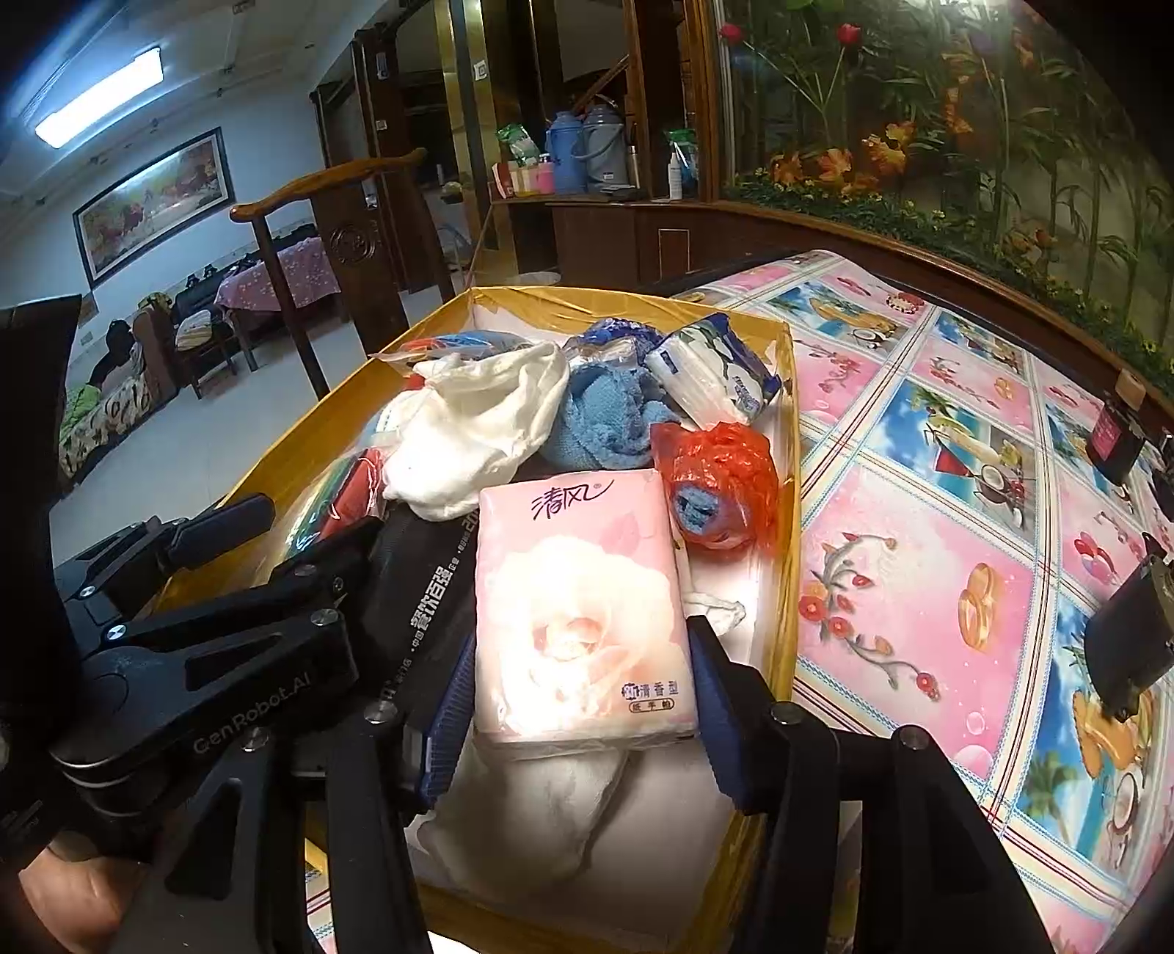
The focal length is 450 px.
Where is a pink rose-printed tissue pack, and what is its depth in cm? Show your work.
Pixel: (580, 624)
Edge pixels: (477, 622), (680, 603)
Span in the image = √((680 − 477)² + (622 − 603)²) = 204 px
Physical span ≈ 5.0 cm
Distance from the camera = focal length × physical span ÷ span in the image = 450 × 5.0 ÷ 204 = 11.0 cm
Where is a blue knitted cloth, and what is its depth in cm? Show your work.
Pixel: (609, 409)
Edge pixels: (562, 402), (649, 437)
Span in the image = √((649 − 562)² + (437 − 402)²) = 94 px
Physical span ≈ 3.6 cm
Distance from the camera = focal length × physical span ÷ span in the image = 450 × 3.6 ÷ 94 = 17.2 cm
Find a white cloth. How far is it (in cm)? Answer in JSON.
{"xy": [458, 435], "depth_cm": 15.6}
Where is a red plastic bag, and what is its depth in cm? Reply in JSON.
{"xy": [719, 475], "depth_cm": 15.2}
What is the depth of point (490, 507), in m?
0.13
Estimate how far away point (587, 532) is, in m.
0.12
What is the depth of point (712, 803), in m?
0.11
